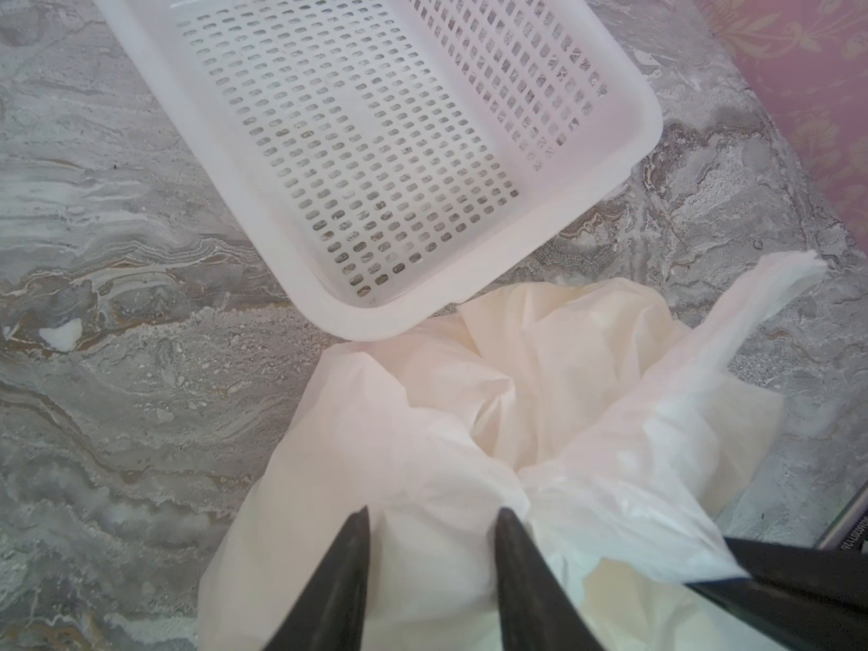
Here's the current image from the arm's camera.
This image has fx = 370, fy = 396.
end effector aim correction toward the white perforated basket at column 405, row 136: Left: 0.018 m; up: 0.078 m
the marble at column 97, row 432 side relative to gripper (left/right): Left
the marble at column 97, row 432 distance from viewpoint: 0.213 m
